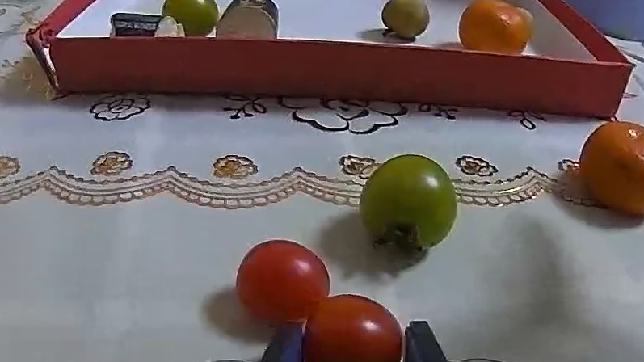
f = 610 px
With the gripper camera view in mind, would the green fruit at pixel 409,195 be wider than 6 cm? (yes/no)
no
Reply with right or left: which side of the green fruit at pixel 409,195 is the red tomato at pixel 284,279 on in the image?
left
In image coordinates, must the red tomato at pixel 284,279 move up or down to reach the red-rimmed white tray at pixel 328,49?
up
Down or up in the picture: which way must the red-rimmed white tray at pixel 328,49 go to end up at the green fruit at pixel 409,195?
down
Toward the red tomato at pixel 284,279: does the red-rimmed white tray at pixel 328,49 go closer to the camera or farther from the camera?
closer
